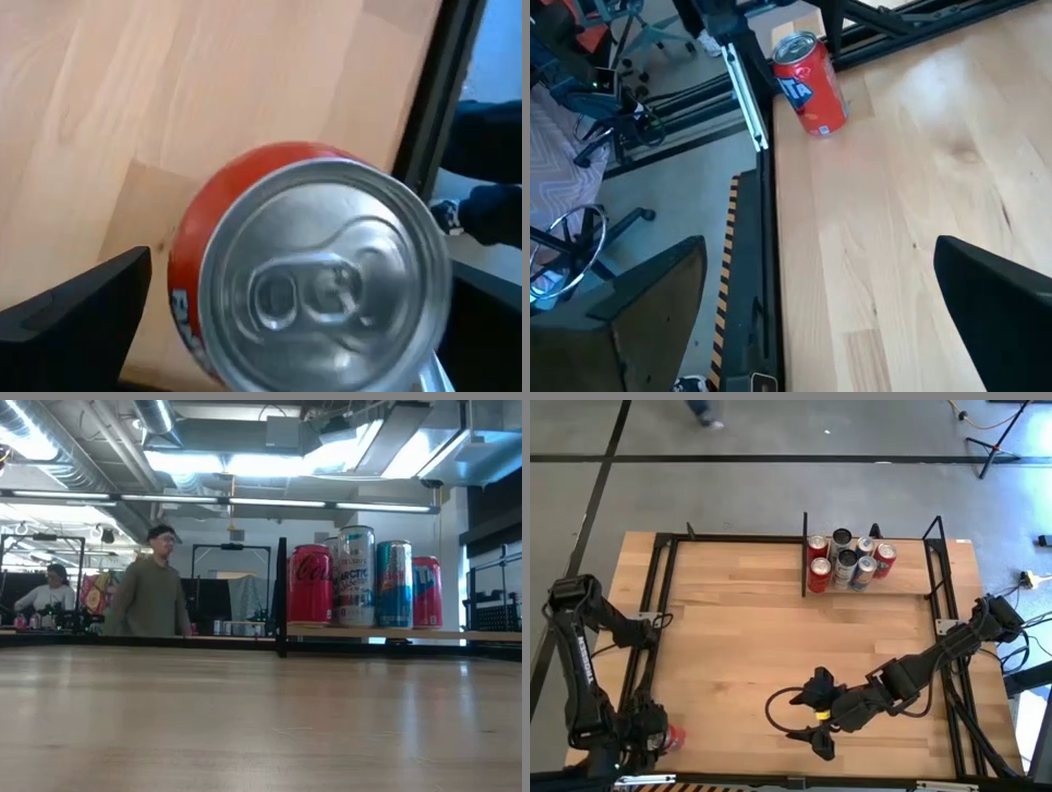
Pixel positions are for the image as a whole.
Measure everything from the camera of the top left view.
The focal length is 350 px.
estimated depth of the red can at [309, 294] = 7.7 cm
measured distance the spot at [220, 374] to the red can at [309, 294] = 2.5 cm
measured depth of the spot at [271, 94] = 20.0 cm
viewer distance to the spot at [113, 321] = 8.1 cm
more distant of the spot at [92, 350] / the spot at [189, 24] = the spot at [189, 24]
the spot at [244, 215] depth value = 7.3 cm
